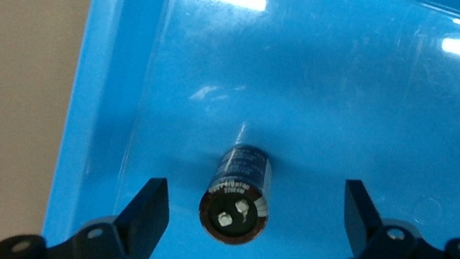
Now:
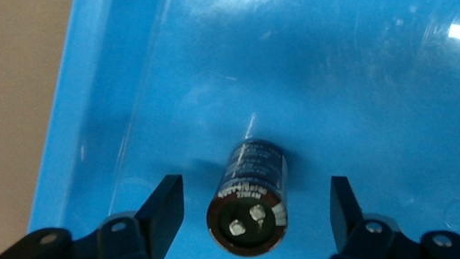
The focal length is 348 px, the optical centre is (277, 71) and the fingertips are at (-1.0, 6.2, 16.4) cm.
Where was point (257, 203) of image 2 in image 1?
[242, 198]
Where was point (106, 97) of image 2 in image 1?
[113, 110]
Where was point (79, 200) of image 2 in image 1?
[89, 194]
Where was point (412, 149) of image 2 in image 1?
[381, 152]
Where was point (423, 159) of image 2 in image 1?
[392, 161]
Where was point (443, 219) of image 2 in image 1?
[411, 214]
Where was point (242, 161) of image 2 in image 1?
[231, 163]
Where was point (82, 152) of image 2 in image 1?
[92, 157]
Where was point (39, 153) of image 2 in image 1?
[53, 158]
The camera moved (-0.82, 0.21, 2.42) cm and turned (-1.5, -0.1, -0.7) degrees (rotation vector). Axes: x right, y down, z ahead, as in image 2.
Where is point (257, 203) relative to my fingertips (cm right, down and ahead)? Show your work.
In image 1: (242, 198)
Lens distortion: small
With the camera's turn undone = (242, 198) rotated by (1.5, 0.1, 0.7) degrees = (241, 187)
Shift in x = 241 - 257 = -16 px
Pixels from centre = 241 - 277 = -36 px
Depth = (focal length * move right - pixels from centre * move ahead) / shift = (348 * (-0.82) - (-36) * 2.42) / (-16) = (-285.36 - (-87.12)) / (-16) = -198.24 / (-16) = 12.4 cm
Right of the camera = (x - centre x) * depth / focal length = (257 - 277) * 12.4 / 348 = -0.7 cm
Down from the camera = (y - centre y) * depth / focal length = (203 - 71) * 12.4 / 348 = 4.7 cm
From the fingertips = (right, down, depth) - fingertips = (-0.7, 4.7, 12.4) - (-1.0, 6.2, 16.4) = (0.3, -1.5, -4.0) cm
Between the fingers? no
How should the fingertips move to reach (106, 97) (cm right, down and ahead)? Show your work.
In image 1: (113, 110)
Lens distortion: small
With the camera's turn undone = (113, 110) rotated by (1.5, 0.1, 0.7) degrees = (114, 99)
Shift in x = 114 - 106 = 8 px, too small to triangulate
Depth ~ 14.8 cm
Right of the camera = (x - centre x) * depth / focal length = (106 - 277) * 14.8 / 348 = -7.3 cm
Down from the camera = (y - centre y) * depth / focal length = (97 - 71) * 14.8 / 348 = 1.1 cm
From the fingertips = (right, down, depth) - fingertips = (-7.3, 1.1, 14.8) - (-1.0, 6.2, 16.4) = (-6.3, -5.1, -1.6) cm
Between the fingers? no
